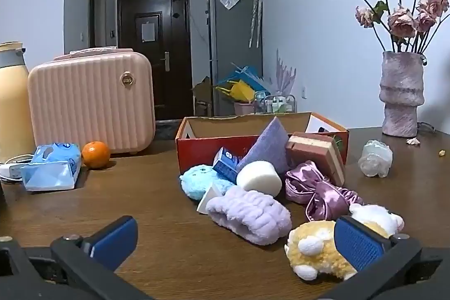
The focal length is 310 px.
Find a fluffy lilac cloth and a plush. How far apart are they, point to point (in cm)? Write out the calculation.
Fluffy lilac cloth: at (250, 214), depth: about 33.6 cm
Plush: at (196, 180), depth: about 45.5 cm
Gap in the image plane: about 7.9 cm
Depth gap = 45.5 - 33.6 = 11.9 cm
Total distance = sqrt(gap in the image plane^2 + depth gap^2) = sqrt(7.9^2 + 11.9^2) = 14.3 cm
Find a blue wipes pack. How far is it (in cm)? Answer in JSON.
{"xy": [53, 167], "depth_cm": 48.4}
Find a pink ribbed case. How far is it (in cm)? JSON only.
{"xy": [95, 93], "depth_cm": 64.0}
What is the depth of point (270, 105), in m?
2.27
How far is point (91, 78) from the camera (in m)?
0.63
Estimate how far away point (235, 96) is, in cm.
295.4
